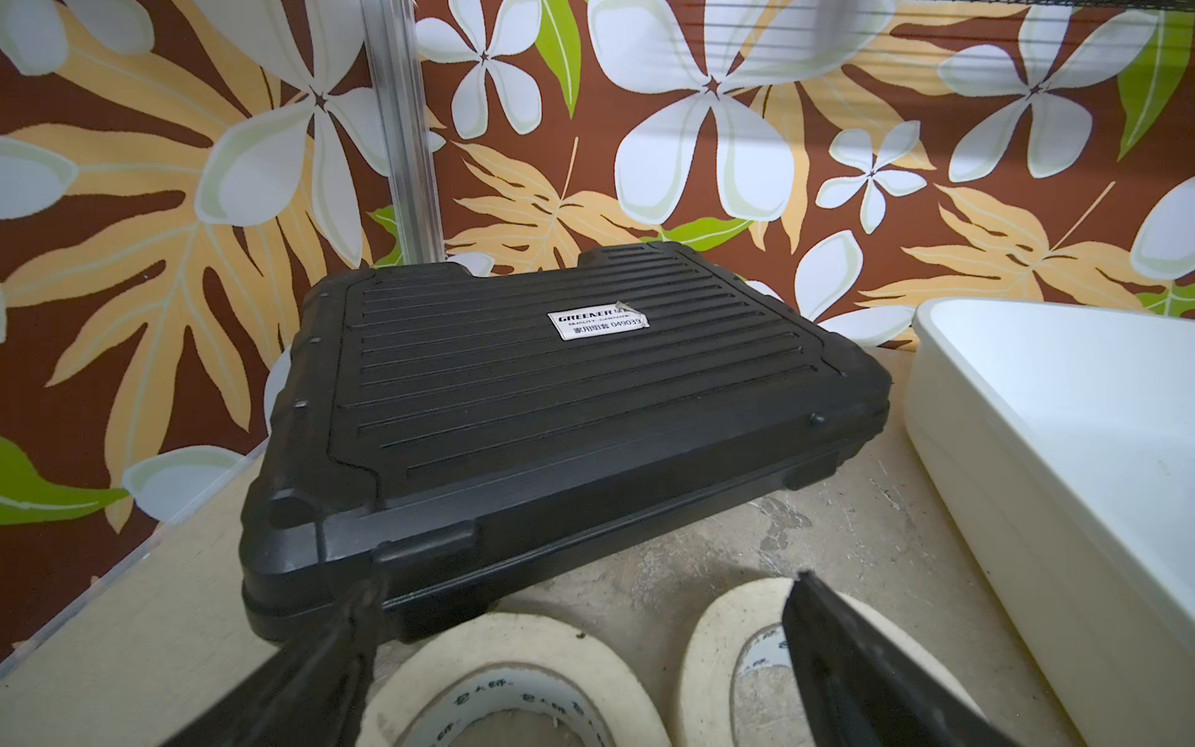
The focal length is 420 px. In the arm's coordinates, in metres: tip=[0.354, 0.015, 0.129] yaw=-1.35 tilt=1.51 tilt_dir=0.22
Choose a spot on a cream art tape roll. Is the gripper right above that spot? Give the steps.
Cream art tape roll: at (508, 662)
Going straight down, the gripper lands at: (584, 703)
Offset right in the picture ~ -0.028 m
Offset up in the picture ~ 0.028 m
Picture right, in the arm's axes = (cos(yaw), sin(yaw)) = (cos(-1.35), sin(-1.35)) = (0.219, -0.976)
Picture up, in the arm's axes = (-sin(yaw), cos(yaw)) = (0.976, 0.219)
Move = offset right * picture right + offset up * picture up = -0.028 * (0.219, -0.976) + 0.028 * (0.976, 0.219) = (0.021, 0.033) m
New position = tip + move = (0.354, 0.015) + (0.021, 0.033) = (0.375, 0.048) m
Distance to move = sqrt(0.021**2 + 0.033**2) = 0.039 m
Lined up (within 0.02 m)? 0.039 >= 0.02, so no
